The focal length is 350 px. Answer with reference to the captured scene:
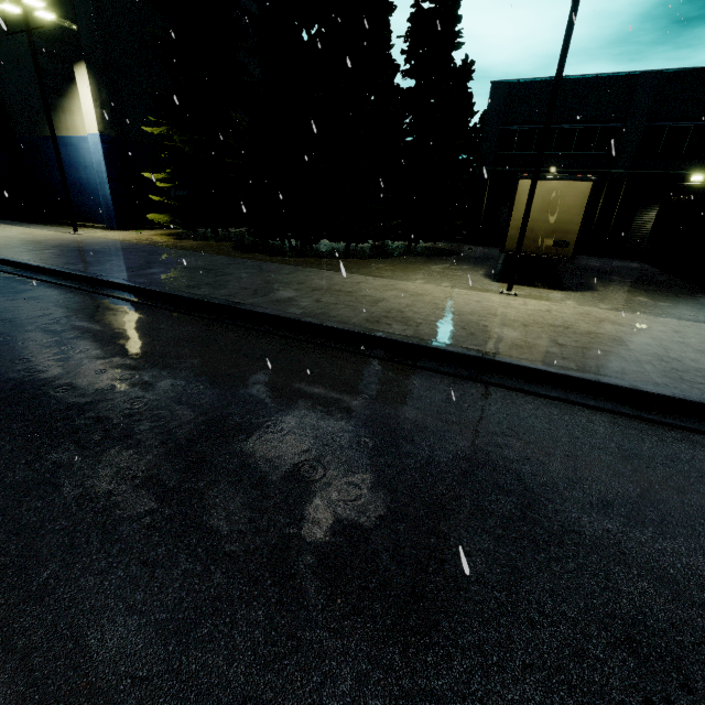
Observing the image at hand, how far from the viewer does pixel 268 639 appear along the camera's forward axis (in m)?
2.18

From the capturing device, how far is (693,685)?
6.84 feet

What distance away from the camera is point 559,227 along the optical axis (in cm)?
1160

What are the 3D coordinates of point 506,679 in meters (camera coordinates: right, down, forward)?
(0.90, 1.91, 2.06)

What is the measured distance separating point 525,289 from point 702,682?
38.1ft

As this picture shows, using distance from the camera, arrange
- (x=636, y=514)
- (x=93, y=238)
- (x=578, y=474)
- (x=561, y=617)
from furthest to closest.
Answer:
(x=93, y=238) > (x=578, y=474) > (x=636, y=514) > (x=561, y=617)

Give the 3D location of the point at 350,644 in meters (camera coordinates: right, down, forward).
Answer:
(-0.01, 1.81, 2.18)

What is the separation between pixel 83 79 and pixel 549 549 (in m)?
28.0

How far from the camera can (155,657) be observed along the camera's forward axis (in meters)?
2.07

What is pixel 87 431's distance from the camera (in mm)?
3951

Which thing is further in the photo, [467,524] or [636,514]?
[636,514]

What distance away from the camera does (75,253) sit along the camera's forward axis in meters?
12.8

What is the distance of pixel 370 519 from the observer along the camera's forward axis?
306 centimetres

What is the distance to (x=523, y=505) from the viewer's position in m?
3.30

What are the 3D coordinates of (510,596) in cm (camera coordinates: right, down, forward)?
(113, 174, 251)

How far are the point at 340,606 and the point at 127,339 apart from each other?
237 inches

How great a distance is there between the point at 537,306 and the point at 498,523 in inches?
302

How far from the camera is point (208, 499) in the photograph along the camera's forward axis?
10.4 ft

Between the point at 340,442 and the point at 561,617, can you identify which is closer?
the point at 561,617

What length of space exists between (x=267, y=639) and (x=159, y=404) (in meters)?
3.24

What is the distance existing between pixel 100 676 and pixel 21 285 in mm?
11093

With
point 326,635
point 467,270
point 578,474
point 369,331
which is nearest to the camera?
point 326,635
